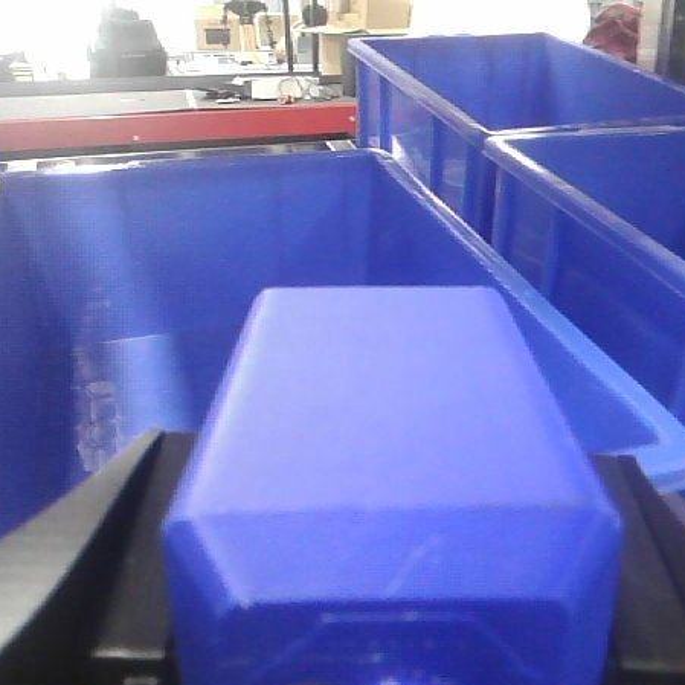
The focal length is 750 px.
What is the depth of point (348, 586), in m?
0.065
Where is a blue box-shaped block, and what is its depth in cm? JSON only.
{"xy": [394, 519], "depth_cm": 7.0}
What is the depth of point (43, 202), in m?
0.653
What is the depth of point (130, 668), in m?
0.077
